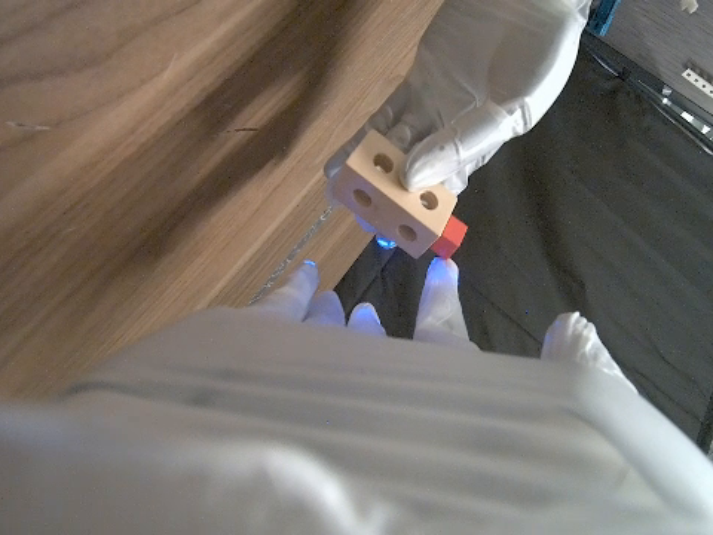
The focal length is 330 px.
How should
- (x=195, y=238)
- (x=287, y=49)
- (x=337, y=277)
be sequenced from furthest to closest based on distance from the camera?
(x=337, y=277)
(x=195, y=238)
(x=287, y=49)

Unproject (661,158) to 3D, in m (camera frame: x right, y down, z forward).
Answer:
(0.829, -0.276, 0.789)

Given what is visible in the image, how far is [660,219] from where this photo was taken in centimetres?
73.7

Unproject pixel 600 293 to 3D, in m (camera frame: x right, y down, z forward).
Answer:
(0.566, 0.055, 0.684)

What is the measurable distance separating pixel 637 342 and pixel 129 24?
0.91 m

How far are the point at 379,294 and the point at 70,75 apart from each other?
56.6cm

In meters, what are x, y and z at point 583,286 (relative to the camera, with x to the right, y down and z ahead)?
(0.524, 0.039, 0.690)

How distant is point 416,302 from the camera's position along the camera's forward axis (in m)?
0.68

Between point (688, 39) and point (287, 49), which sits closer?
point (287, 49)

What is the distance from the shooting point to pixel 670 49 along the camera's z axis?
1.47 metres

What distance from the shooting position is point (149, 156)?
20.6 centimetres

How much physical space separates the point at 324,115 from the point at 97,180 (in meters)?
0.18

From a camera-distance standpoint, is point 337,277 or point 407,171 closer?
point 407,171

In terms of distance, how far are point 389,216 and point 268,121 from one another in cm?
12.7

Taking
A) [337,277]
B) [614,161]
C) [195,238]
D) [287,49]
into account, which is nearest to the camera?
[287,49]

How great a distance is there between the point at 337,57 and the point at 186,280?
0.691 ft

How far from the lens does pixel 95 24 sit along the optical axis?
15.4cm

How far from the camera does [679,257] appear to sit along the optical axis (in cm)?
70.6

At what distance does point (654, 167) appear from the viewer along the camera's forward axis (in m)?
0.78

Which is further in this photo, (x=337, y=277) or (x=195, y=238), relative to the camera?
(x=337, y=277)

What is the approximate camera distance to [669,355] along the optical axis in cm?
63.9

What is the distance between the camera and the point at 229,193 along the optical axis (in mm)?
277

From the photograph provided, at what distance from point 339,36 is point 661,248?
0.89 metres
